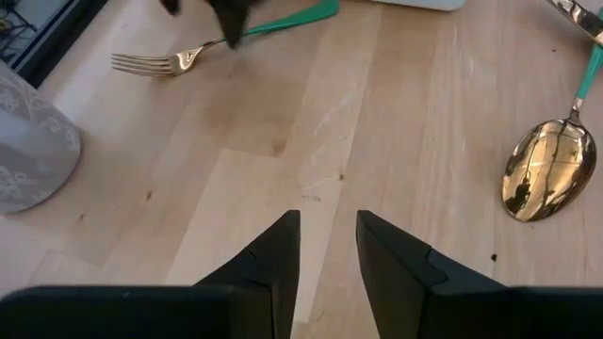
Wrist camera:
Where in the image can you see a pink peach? Pink peach not found
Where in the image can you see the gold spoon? x=545, y=169
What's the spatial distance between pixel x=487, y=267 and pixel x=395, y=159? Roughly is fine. 83 mm
